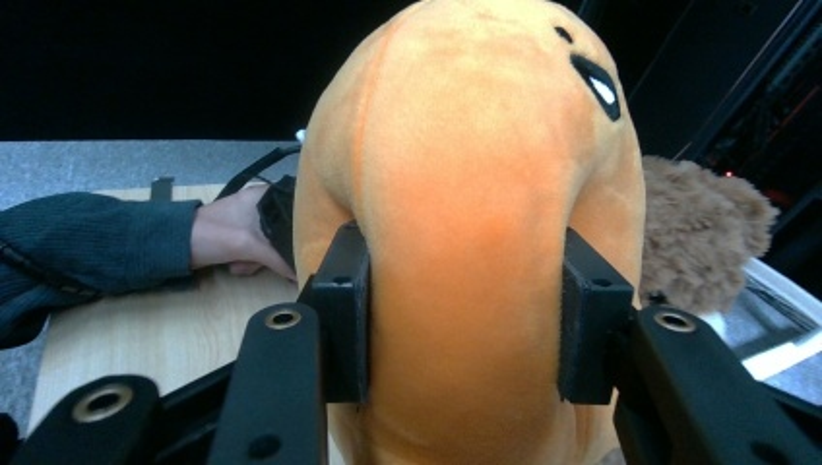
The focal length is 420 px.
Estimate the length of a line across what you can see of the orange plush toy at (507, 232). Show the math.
Real size ≈ 9.4 cm
Endpoints: (295, 232), (642, 232)
Size in the image = 642 - 295 = 347 px
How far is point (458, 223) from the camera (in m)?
0.079
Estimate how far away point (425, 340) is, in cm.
8.3
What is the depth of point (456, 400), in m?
0.085
